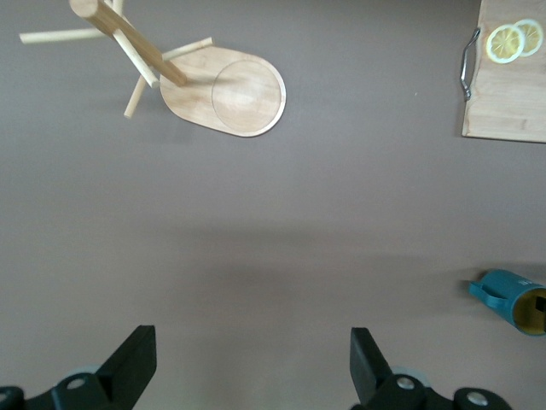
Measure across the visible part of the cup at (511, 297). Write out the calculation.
Actual span ~ 7.7 cm
Endpoints: (503, 318), (521, 277)
Apparent span = sqrt((521 - 503)**2 + (318 - 277)**2) = 45 px
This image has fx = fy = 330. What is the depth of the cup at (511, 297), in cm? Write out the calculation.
Depth = focal length * actual span / apparent span = 330 * 7.7 / 45 = 56.5 cm
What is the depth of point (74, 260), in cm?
62.4
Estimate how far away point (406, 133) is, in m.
0.585
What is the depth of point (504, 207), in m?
0.604
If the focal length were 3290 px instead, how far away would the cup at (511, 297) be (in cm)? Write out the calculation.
Depth = focal length * actual span / apparent span = 3290 * 7.7 / 45 = 563.0 cm
